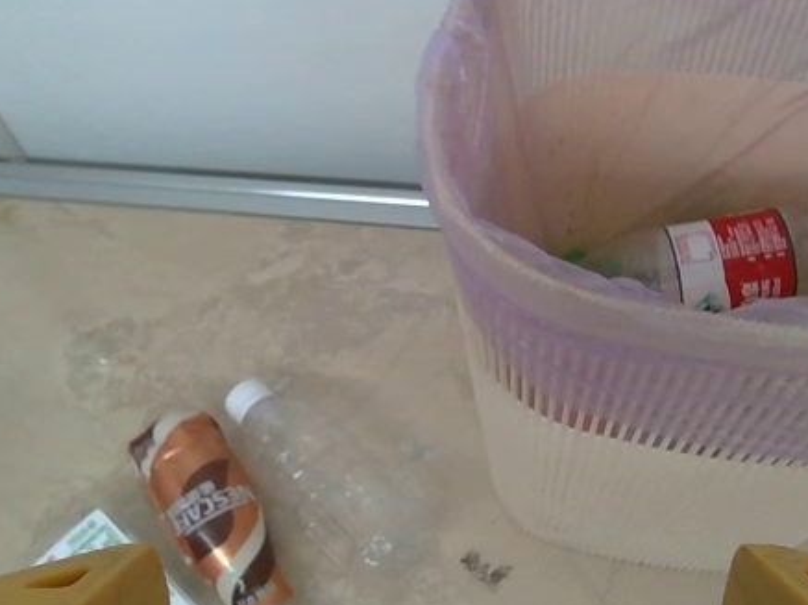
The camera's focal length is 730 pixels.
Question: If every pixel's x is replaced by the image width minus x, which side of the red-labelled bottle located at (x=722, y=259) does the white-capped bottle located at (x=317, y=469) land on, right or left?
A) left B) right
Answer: B)

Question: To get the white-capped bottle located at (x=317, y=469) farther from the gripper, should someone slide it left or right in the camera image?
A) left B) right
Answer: A)

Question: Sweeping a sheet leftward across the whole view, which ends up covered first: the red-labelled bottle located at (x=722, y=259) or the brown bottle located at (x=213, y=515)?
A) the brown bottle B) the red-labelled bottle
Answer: B)

